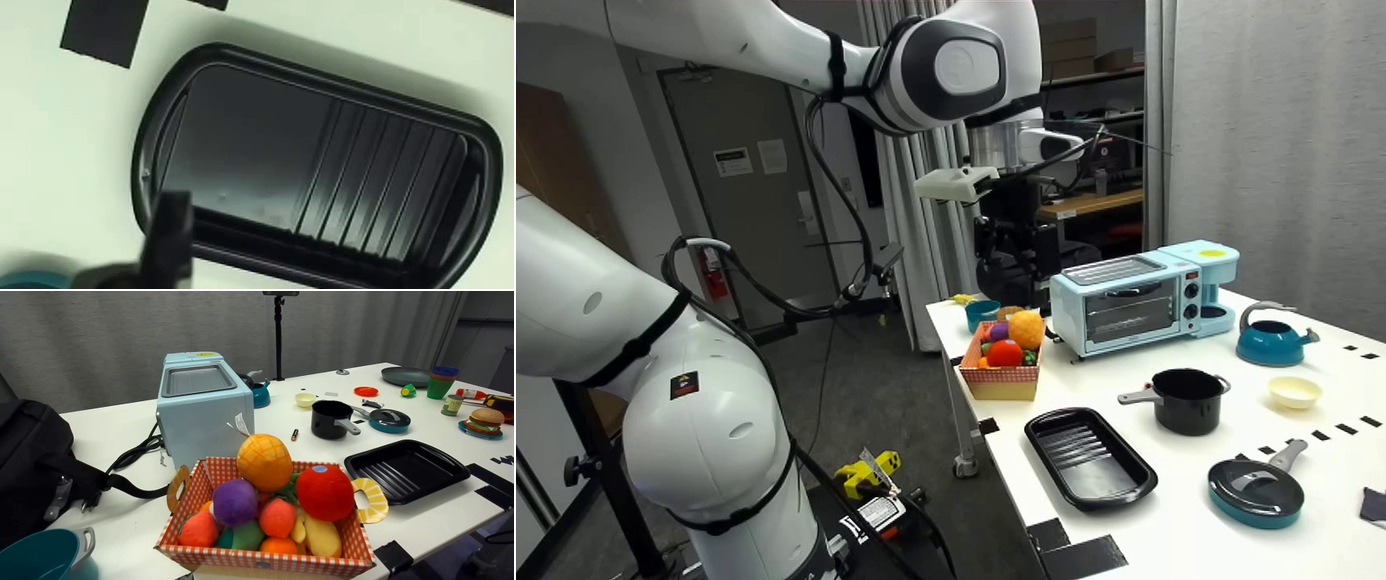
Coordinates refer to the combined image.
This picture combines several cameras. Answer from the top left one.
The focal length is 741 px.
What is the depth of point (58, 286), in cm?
54.8
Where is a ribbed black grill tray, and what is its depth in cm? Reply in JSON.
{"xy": [250, 140], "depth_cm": 53.1}
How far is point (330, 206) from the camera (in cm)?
54.9
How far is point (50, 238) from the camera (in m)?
0.551
